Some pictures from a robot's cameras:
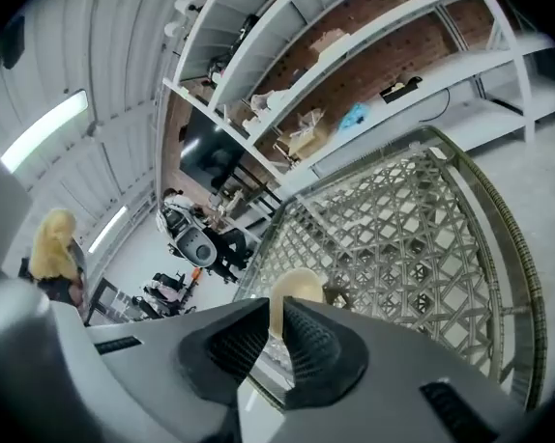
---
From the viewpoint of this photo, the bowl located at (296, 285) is 0.24 m away.
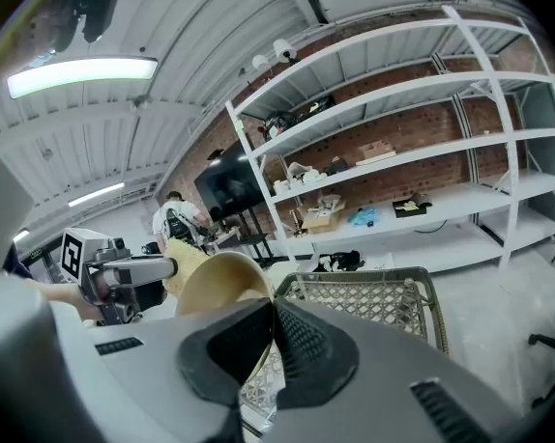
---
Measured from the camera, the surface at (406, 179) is 1.10 m away.
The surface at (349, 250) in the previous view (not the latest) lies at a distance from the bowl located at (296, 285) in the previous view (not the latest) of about 0.12 m.
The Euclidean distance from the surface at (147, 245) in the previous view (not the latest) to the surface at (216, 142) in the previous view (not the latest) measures 4.03 m.
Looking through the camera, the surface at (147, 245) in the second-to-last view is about 3.32 m away.
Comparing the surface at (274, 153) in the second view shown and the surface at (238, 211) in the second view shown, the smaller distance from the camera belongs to the surface at (274, 153) in the second view shown.
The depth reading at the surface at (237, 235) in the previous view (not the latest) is 2.03 m.
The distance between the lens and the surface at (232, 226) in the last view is 2.38 m.
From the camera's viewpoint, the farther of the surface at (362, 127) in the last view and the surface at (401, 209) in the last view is the surface at (362, 127) in the last view.
